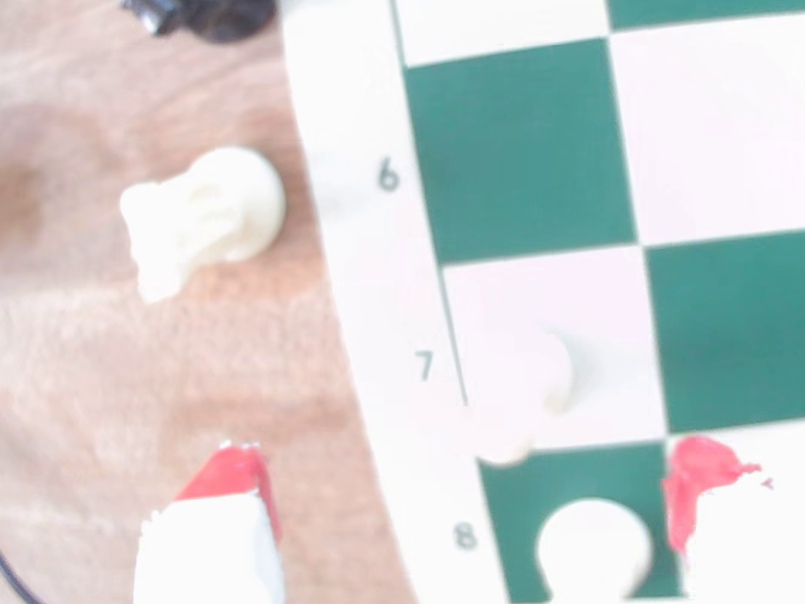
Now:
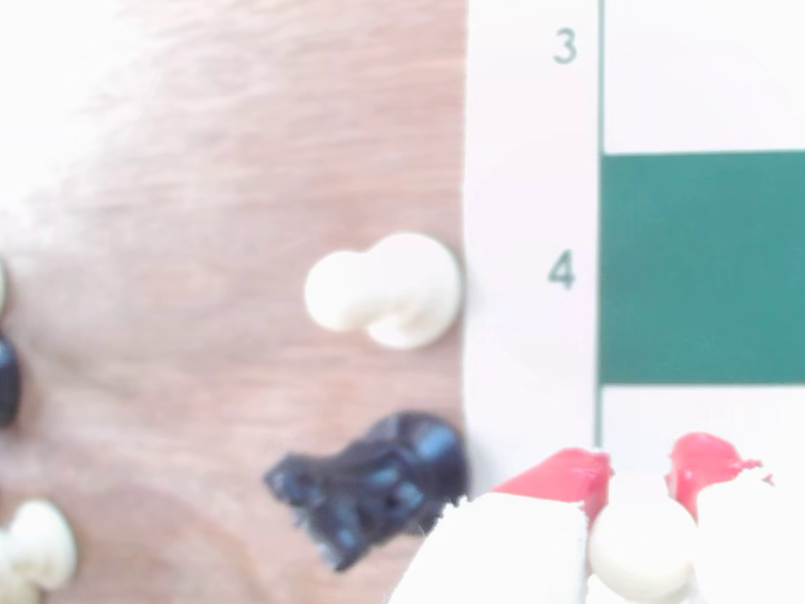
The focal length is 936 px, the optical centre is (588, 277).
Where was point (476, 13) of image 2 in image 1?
out of view
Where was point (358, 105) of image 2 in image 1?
out of view
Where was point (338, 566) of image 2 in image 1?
[157, 30]
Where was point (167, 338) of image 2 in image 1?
out of view
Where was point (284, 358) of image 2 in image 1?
out of view
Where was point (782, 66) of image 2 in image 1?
out of view
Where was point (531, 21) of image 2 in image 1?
out of view
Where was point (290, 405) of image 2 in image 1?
out of view
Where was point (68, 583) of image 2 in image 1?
out of view
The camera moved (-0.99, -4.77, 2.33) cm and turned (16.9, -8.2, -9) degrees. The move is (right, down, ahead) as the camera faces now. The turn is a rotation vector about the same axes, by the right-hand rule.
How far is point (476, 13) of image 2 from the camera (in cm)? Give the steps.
Same point in image 1: out of view, so can't triangulate
Depth by eye ≈ 15.4 cm
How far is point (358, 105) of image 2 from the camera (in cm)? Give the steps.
Same point in image 1: out of view, so can't triangulate
Depth by eye ≈ 15.9 cm
